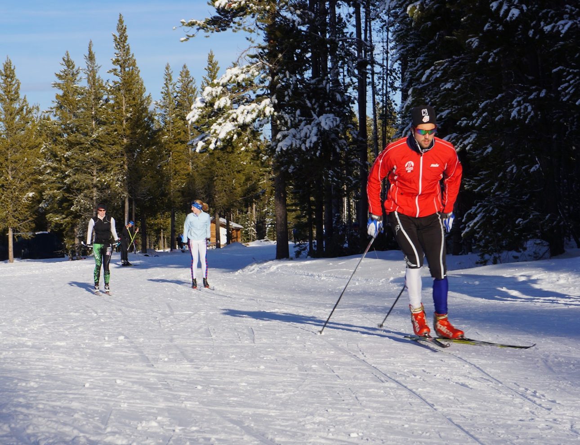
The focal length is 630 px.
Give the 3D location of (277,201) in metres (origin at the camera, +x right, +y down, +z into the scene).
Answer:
(-0.54, -0.88, 26.50)

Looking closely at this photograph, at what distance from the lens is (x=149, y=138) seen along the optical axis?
189 feet

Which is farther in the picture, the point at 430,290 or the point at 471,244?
the point at 471,244

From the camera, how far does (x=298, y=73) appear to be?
26422 mm

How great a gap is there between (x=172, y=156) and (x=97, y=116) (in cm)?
1407

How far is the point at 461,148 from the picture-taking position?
16891 mm

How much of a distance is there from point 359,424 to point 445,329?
9.70 ft

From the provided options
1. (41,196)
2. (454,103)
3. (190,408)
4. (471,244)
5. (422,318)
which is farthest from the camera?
(41,196)

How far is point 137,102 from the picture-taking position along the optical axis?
5647cm

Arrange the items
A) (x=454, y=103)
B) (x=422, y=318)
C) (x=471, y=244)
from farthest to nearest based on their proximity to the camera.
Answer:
(x=471, y=244) > (x=454, y=103) > (x=422, y=318)

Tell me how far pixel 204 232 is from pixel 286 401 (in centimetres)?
1182

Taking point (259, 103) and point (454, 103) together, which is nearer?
point (454, 103)

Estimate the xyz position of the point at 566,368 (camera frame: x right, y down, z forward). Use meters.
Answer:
(2.33, 1.23, 5.29)

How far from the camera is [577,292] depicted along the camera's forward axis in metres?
11.1

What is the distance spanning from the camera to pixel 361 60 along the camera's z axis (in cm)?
2548

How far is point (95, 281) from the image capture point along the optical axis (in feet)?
48.1

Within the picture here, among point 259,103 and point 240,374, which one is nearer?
point 240,374

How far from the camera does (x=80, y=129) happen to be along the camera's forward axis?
2249 inches

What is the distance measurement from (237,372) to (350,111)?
2149 centimetres

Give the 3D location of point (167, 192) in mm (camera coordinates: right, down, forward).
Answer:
(-12175, -2960, 62281)

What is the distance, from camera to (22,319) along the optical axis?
33.0 ft

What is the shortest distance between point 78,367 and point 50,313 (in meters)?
5.58

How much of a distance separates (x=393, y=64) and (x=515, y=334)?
88.3 feet
